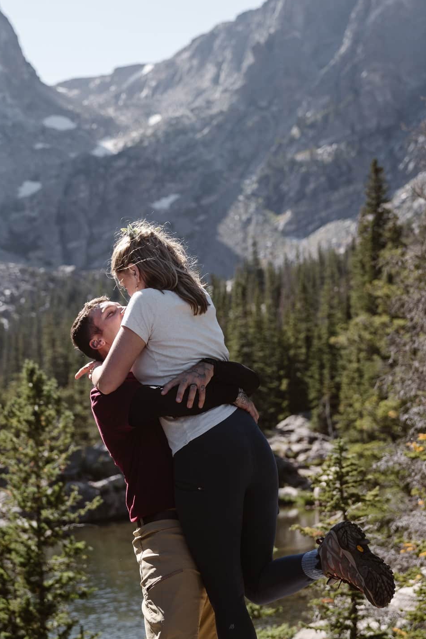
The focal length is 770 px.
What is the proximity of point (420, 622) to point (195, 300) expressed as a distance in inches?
335

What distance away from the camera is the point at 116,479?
48.0 meters

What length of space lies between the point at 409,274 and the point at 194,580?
15395 mm

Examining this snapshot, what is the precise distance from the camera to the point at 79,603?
26789mm

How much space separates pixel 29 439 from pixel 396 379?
8.45 m

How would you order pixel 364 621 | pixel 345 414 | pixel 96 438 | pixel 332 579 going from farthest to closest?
pixel 96 438, pixel 345 414, pixel 364 621, pixel 332 579

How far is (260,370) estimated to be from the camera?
202 ft

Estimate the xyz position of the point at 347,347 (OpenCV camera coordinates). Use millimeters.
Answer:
(8303, 1748, 48154)

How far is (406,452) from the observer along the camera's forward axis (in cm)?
1232

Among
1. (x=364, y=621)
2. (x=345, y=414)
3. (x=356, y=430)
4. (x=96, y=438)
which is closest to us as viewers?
(x=364, y=621)

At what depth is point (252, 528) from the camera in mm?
3368

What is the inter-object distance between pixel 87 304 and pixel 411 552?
9.45 meters

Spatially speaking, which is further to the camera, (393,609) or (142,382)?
(393,609)

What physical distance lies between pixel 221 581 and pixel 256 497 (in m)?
0.40

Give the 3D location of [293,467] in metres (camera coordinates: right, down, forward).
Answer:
(5.05, 9.31, 48.22)

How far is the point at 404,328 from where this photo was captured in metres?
26.0

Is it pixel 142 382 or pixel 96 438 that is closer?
pixel 142 382

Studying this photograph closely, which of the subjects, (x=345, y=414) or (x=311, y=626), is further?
(x=345, y=414)

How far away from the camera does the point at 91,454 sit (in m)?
51.5

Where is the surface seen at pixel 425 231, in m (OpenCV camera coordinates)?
(4.69, -1.92, 17.39)

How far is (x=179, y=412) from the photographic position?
3265mm

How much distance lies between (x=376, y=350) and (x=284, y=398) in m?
29.3

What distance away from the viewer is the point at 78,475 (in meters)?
50.2
